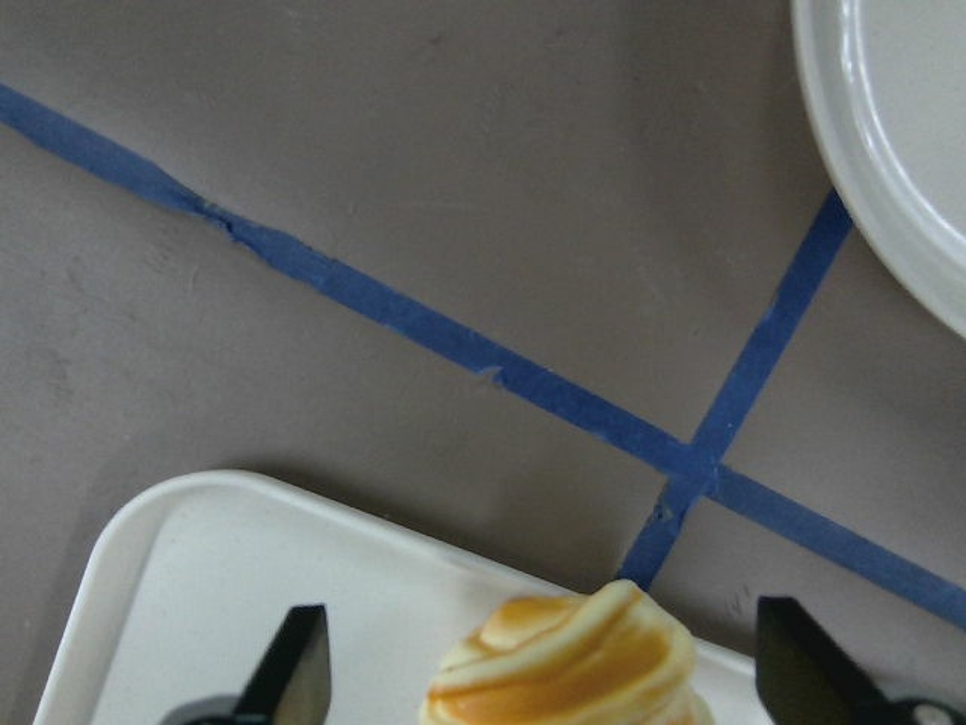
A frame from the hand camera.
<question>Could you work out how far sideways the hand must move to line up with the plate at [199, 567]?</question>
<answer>Around 3.5 in to the left.</answer>
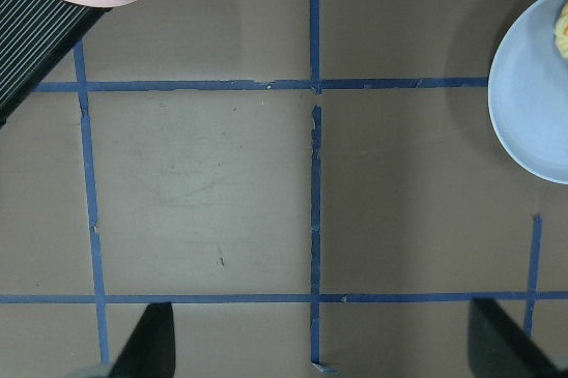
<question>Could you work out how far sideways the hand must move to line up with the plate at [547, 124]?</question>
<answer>Around 10.4 in to the right.</answer>
